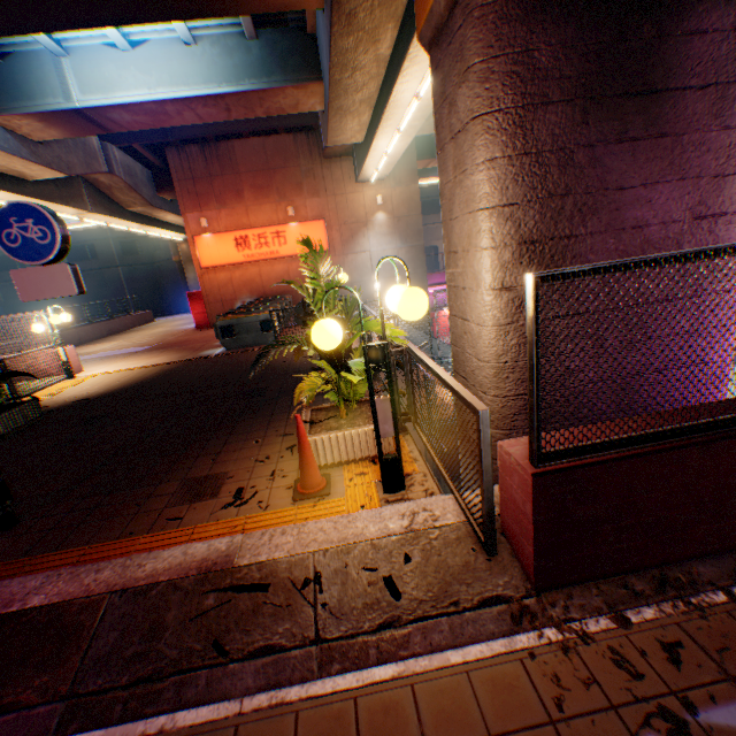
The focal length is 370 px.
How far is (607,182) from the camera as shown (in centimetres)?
357

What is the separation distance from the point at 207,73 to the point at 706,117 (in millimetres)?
12503

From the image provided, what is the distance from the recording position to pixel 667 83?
11.1 feet

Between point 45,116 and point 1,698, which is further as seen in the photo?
point 45,116

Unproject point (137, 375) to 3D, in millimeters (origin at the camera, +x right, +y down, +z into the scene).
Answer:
(-6833, 222, 10906)

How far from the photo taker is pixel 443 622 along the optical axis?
2.50 metres

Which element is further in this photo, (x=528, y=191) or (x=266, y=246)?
(x=266, y=246)

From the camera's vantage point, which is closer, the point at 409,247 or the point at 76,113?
the point at 76,113

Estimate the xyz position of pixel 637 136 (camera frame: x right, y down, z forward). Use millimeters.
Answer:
(2556, -2197, 3488)

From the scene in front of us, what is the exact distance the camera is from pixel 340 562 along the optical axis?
2.94m

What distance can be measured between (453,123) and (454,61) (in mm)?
506

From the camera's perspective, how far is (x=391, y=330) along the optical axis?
13.4 ft

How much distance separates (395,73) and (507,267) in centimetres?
762

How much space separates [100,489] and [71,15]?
914 cm

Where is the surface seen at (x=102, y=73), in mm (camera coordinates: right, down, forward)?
(-7591, -8448, 10539)

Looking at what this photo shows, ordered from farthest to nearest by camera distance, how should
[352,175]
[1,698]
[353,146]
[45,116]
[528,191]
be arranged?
[352,175] → [353,146] → [45,116] → [528,191] → [1,698]

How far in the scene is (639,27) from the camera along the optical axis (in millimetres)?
3250

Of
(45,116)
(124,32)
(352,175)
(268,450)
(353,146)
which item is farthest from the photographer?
(352,175)

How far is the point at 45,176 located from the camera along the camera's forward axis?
13.4 meters

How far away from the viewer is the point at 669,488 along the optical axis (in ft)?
8.25

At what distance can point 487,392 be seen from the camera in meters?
4.18

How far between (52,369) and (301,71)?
40.6 ft

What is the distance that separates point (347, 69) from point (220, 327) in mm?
8256
